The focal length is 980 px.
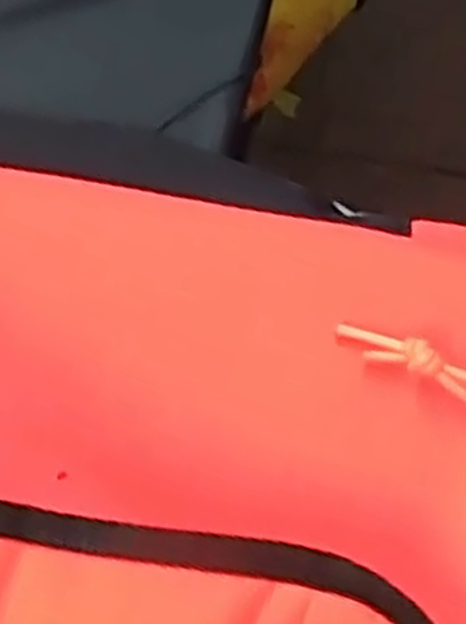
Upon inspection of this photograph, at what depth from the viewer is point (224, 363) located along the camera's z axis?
339 mm

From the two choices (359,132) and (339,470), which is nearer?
(339,470)

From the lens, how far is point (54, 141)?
14.85 inches

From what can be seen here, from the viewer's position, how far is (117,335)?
0.345 metres

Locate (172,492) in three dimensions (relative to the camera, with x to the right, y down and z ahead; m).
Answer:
(-0.020, 0.060, 0.332)

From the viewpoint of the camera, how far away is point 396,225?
1.278ft

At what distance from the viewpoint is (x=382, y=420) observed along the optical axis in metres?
0.324

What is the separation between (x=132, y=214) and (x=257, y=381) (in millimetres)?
76

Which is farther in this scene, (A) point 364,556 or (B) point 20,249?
(B) point 20,249

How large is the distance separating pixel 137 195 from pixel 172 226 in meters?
0.020

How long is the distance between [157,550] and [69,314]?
108 mm

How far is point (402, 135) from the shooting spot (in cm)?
131.5

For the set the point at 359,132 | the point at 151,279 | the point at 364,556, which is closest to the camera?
the point at 364,556

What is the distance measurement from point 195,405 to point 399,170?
1.005 meters

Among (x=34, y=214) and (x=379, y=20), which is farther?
(x=379, y=20)

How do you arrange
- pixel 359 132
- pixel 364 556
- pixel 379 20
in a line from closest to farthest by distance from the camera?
pixel 364 556, pixel 359 132, pixel 379 20

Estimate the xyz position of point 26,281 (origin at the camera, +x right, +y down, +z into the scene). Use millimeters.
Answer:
(-74, -11, 352)

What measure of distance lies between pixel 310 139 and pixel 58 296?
98.6cm

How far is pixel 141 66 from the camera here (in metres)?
0.445

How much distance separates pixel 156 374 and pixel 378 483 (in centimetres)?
8.3

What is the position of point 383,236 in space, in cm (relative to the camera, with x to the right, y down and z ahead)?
(5.3, -2.7, 34.5)

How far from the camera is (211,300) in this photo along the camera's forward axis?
1.124 ft

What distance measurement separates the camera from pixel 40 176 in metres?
0.365
